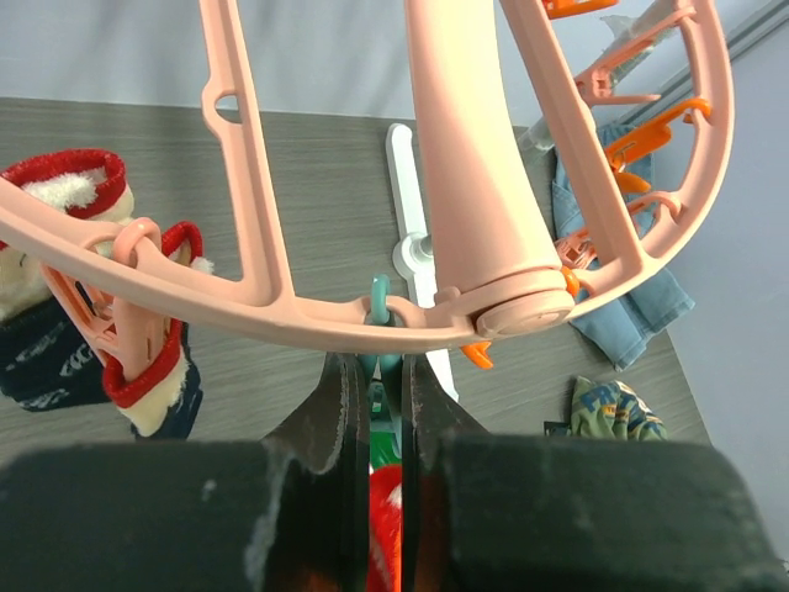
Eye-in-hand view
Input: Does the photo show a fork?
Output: Nope
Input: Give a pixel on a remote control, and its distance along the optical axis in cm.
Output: No remote control in this image
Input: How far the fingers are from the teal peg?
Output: Around 3 centimeters
